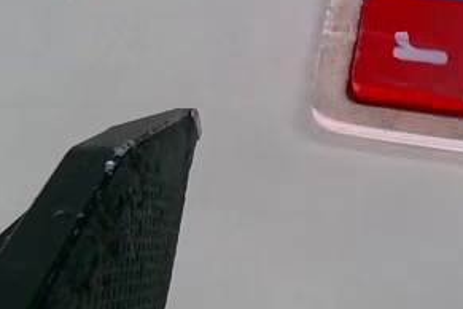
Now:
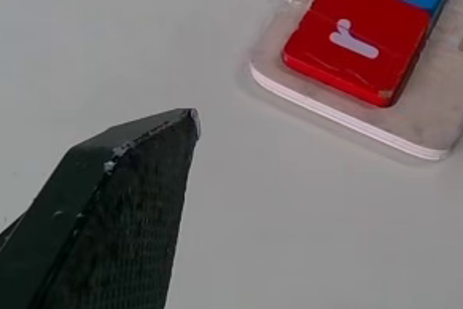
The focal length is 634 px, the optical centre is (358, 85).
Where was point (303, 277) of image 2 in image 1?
out of view
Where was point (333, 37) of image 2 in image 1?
[396, 53]
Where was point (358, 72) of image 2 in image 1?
[435, 82]
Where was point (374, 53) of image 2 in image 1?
[443, 58]
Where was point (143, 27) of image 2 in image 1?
[183, 99]
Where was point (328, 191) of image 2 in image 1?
[438, 221]
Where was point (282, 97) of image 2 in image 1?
[356, 135]
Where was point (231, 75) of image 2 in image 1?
[295, 126]
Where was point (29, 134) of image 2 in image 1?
hidden
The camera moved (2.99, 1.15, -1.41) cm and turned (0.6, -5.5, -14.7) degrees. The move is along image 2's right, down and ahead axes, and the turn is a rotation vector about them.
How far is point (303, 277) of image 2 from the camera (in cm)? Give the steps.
In image 1: out of view, so can't triangulate
Estimated depth ≈ 14.3 cm
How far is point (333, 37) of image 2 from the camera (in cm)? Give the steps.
In image 1: (396, 53)
Lens distortion: small
Without the rotation = (396, 53) rotated by (-0.6, 5.5, 14.7) degrees = (463, 78)
Disparity in x = 463 − 333 = 130 px
Pixels from centre = 463 − 358 = 105 px
Depth = (focal length × move right − pixels from centre × move ahead) ÷ disparity = (634 × 2.99 − 105 × (-1.41)) ÷ 130 = (1895.66 − (-148.05)) ÷ 130 = 2043.71 ÷ 130 = 15.7 cm
